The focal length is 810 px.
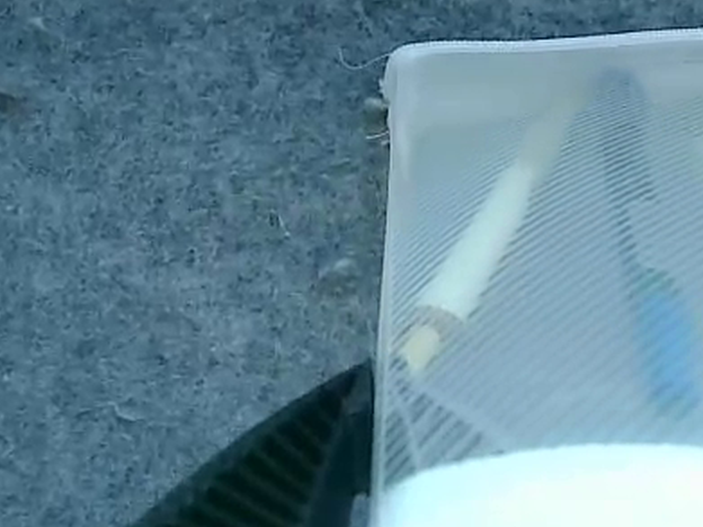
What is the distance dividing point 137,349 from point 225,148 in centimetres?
7.4

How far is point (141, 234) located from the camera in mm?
277

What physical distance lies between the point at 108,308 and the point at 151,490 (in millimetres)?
63

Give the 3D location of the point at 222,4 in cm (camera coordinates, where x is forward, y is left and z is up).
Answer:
(27.2, 4.2, 8.5)

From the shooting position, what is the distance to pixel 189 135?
0.274 meters

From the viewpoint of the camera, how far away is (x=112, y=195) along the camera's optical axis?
10.94 inches

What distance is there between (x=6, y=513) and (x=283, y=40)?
0.608 feet

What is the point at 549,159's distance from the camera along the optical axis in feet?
0.776

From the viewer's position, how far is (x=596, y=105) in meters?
0.243

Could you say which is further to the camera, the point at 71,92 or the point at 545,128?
the point at 71,92

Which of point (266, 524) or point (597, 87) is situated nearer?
point (266, 524)

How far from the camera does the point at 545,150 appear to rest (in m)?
0.238

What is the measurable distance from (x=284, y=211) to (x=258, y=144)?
2.4 centimetres

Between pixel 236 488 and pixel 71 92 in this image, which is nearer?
pixel 236 488

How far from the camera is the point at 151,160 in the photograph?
0.905 feet

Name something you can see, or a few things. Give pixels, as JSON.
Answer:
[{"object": "pouch", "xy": [691, 196]}, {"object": "blue pen", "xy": [657, 322]}, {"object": "cream pen", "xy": [486, 243]}]

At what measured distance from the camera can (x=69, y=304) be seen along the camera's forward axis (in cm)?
28.1

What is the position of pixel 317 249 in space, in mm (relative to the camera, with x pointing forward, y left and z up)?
(270, 11, 5)
